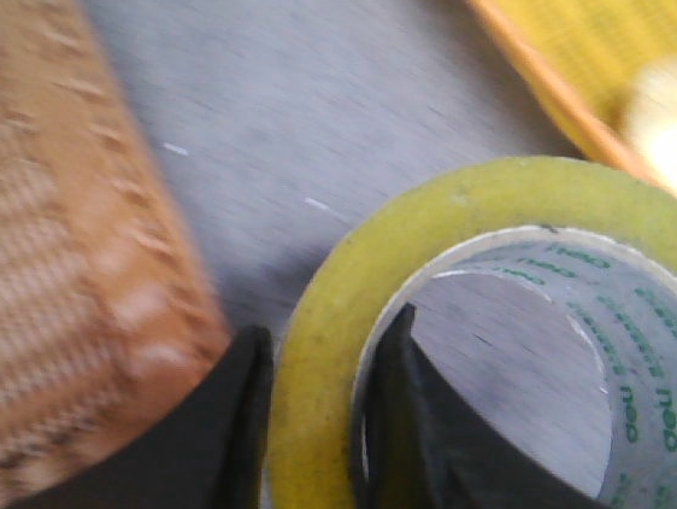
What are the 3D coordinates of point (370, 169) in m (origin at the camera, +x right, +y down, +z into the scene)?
(0.016, -0.044, 0.302)

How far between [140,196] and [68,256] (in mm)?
70

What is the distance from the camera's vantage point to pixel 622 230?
0.122 m

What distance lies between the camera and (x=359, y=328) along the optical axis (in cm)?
11.4

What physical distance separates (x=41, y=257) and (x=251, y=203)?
0.094 meters

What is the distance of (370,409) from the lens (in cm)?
11.6

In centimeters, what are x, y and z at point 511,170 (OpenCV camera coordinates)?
(3.6, -1.7, 12.2)

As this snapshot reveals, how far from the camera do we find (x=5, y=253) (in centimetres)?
25.2

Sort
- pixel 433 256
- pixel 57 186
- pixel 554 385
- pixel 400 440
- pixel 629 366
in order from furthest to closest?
pixel 554 385 → pixel 57 186 → pixel 629 366 → pixel 433 256 → pixel 400 440

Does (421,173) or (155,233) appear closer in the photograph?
(155,233)

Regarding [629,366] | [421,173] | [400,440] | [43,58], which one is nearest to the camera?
[400,440]

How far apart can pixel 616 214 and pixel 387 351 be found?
56 mm

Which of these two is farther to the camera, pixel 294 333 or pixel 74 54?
pixel 74 54

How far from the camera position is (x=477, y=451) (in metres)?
0.080

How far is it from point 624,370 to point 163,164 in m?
0.215

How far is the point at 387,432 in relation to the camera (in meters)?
0.103

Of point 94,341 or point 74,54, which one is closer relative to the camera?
point 74,54

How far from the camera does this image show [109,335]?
24.5 cm

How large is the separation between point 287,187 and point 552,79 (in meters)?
0.130

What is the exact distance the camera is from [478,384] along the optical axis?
27.4cm

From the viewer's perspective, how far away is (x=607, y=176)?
0.123 metres

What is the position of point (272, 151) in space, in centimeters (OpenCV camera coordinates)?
(-3.3, -5.2, 29.6)

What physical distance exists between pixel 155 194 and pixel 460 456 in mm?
162
